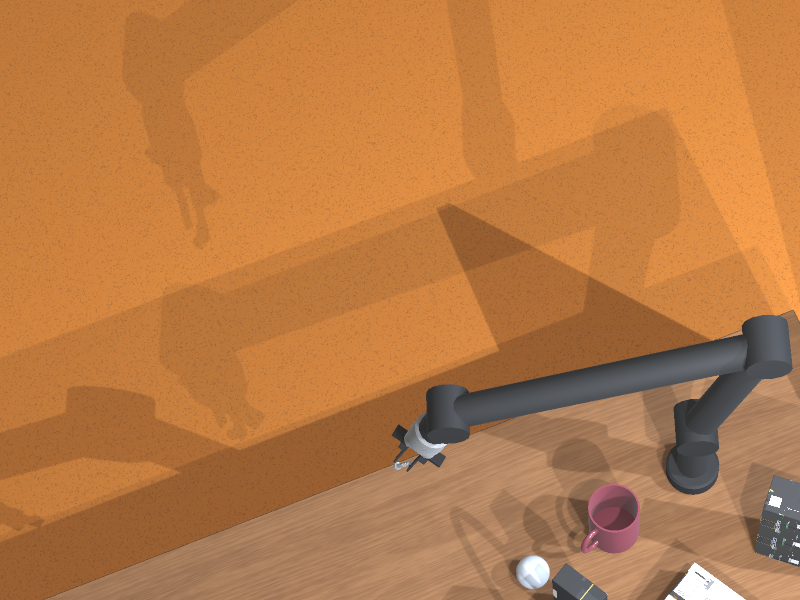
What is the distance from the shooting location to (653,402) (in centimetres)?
347.0

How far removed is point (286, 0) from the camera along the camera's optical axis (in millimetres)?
4674

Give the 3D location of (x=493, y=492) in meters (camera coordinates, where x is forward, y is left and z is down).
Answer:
(3.425, -0.163, 0.337)

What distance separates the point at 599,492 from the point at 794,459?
363mm

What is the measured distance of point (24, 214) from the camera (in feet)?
14.71

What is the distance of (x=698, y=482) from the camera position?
132.25 inches

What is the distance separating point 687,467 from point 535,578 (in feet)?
1.05

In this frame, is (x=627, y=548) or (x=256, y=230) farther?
(x=256, y=230)

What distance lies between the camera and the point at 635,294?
13.920 feet

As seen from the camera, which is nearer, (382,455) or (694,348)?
(694,348)

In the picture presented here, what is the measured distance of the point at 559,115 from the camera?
4.46m

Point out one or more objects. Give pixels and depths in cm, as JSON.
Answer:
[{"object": "ball", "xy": [532, 572], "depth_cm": 329.6}]

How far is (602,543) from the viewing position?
3.33m

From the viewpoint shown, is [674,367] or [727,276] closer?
[674,367]

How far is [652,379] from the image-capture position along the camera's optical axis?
3.00m

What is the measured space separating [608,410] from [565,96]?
1206mm

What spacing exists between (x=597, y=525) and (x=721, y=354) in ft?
1.51

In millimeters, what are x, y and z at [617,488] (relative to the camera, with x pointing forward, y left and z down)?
(3305, -367, 318)
